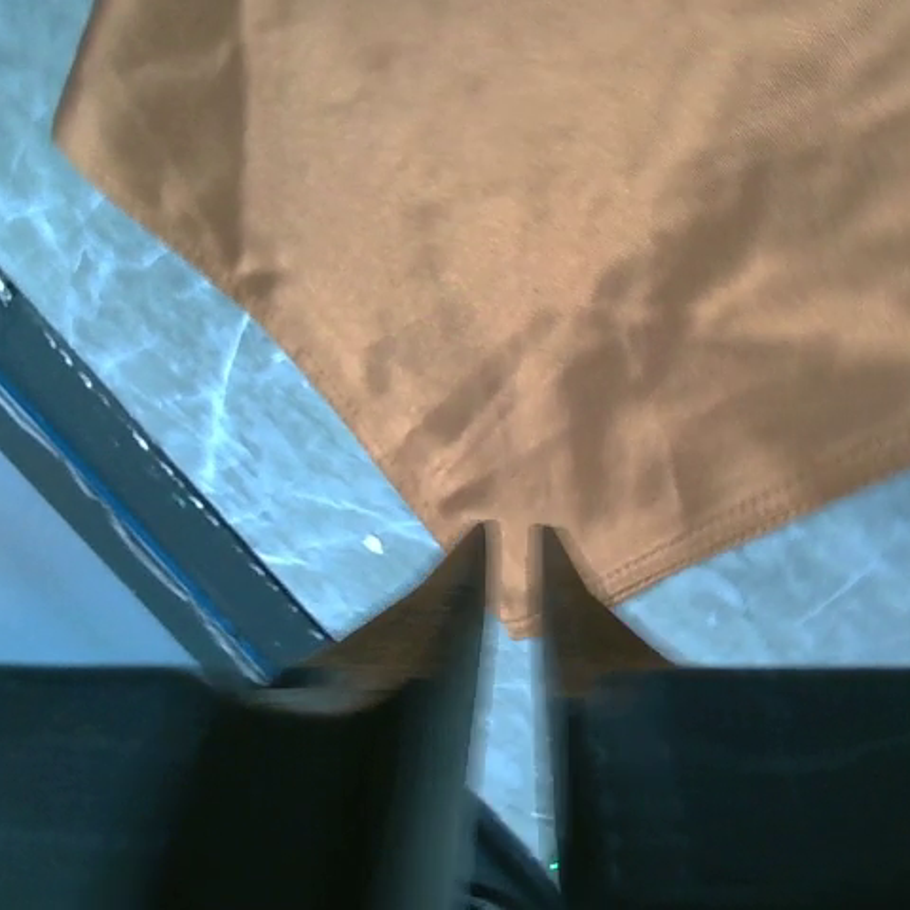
Question: Distance from the end of the fingers to the cloth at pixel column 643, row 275, please. In m, please. No need to be exact.
Answer: 0.08 m

